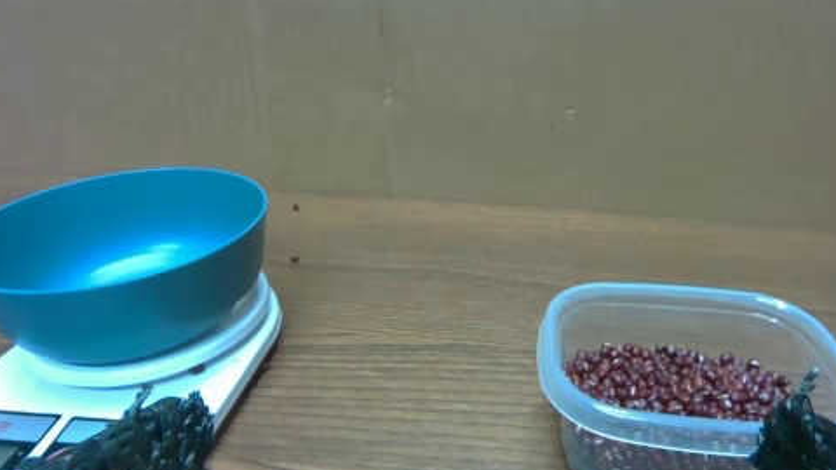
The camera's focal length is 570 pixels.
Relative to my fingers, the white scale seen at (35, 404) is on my left.
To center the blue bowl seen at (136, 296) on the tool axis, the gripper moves 18 cm to the left and 8 cm down.
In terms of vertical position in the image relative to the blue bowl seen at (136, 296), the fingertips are further down.
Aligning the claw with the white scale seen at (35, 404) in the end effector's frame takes 25 cm to the left and 15 cm down.
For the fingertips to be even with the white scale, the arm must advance 17 cm.
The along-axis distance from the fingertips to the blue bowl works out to 17 cm.
